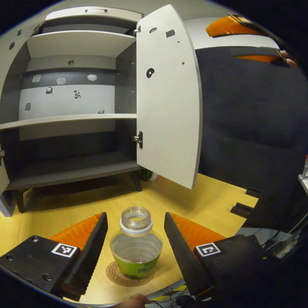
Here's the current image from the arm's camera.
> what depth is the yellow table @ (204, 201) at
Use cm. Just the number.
48.5
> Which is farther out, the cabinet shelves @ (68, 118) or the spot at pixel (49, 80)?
spot at pixel (49, 80)
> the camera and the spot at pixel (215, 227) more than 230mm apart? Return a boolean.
true
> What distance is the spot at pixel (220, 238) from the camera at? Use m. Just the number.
0.079
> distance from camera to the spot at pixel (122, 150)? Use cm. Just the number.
64.1
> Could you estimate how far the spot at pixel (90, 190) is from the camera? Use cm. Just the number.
53.4
